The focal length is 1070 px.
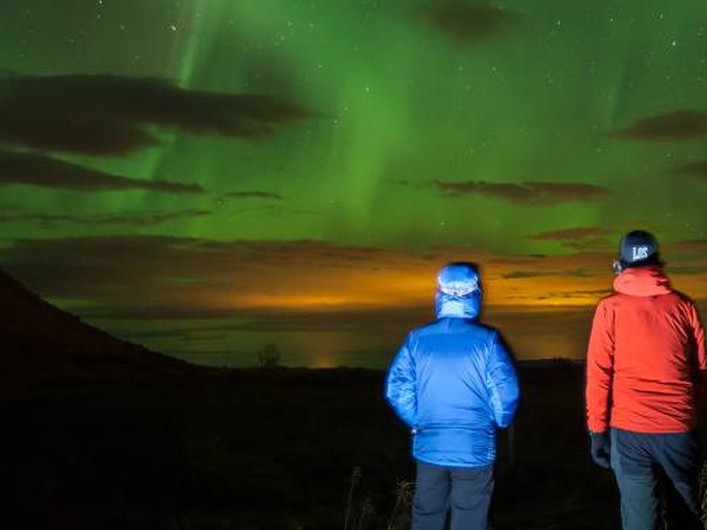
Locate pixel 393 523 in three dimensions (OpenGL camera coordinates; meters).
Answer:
(0.31, -1.98, -8.15)

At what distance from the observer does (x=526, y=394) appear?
24675 millimetres

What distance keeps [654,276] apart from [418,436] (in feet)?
4.95

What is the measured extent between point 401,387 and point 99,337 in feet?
203

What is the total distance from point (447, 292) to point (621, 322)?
36.1 inches

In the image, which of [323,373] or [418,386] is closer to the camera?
[418,386]

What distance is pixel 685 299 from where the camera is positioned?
5394 millimetres

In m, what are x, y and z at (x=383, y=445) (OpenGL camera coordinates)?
(0.40, -2.37, -13.96)

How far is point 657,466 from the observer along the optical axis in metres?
5.37

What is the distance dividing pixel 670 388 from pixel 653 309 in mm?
415

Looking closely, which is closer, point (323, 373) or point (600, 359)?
point (600, 359)

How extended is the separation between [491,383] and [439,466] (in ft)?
1.77

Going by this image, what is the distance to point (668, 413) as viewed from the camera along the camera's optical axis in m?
5.28

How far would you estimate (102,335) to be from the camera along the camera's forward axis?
66.5 meters

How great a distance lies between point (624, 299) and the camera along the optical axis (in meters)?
5.39

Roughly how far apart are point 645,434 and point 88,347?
57877 millimetres

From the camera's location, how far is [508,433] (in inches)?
220

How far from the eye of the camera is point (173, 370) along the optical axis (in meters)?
49.1

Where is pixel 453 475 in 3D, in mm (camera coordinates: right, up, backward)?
(521, -1101, -5541)

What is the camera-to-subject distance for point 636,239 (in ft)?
17.7
